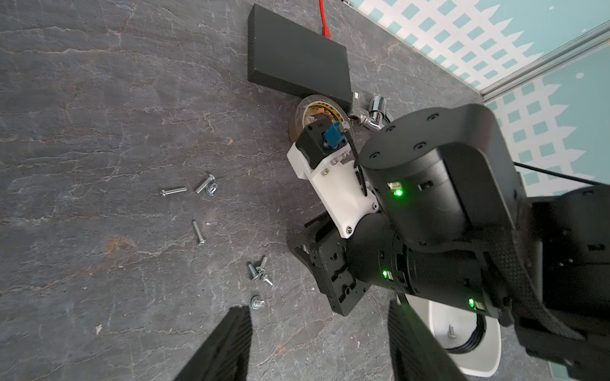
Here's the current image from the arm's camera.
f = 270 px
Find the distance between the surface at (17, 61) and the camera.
around 0.226 m

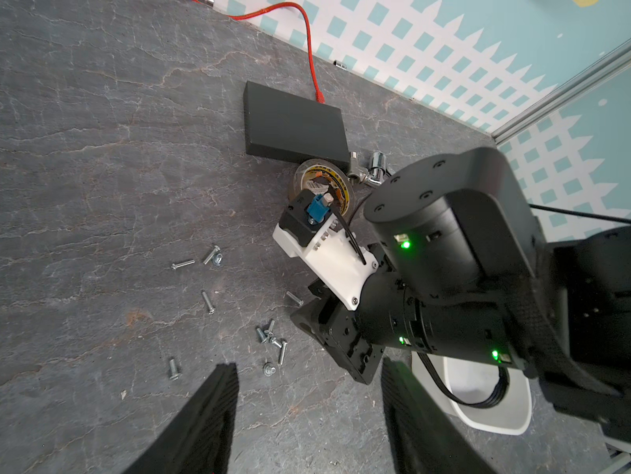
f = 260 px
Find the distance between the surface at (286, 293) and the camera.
around 0.317 m

